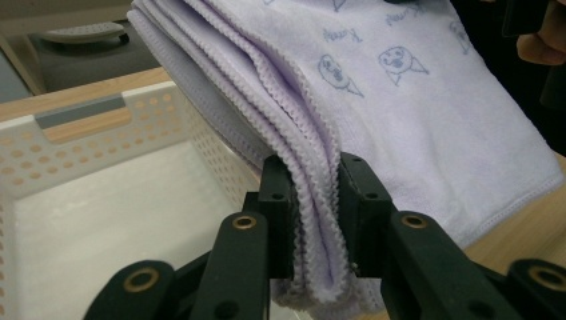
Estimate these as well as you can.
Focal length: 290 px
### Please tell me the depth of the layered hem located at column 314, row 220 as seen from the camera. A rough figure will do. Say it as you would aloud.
Nine centimetres

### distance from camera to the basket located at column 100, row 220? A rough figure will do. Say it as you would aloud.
Twenty-nine centimetres

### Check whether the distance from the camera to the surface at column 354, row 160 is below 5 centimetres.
No

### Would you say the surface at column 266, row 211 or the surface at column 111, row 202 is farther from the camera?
The surface at column 111, row 202

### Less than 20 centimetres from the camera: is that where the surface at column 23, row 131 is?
No

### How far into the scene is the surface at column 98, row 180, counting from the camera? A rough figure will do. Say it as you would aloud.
Thirty-three centimetres

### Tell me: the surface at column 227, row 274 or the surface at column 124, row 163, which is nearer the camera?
The surface at column 227, row 274

